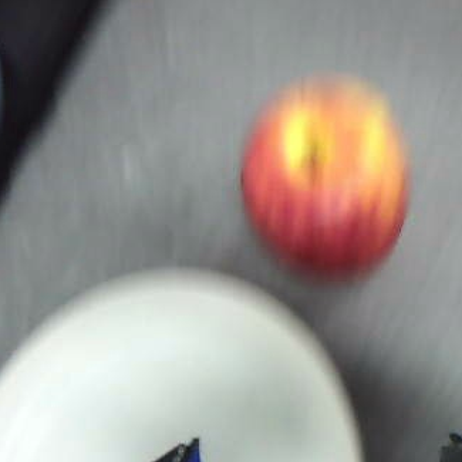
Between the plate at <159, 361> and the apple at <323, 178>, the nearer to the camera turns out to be the apple.
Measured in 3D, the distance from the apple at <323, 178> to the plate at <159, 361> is 12.5 centimetres.
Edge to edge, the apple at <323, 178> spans 7.1 centimetres.
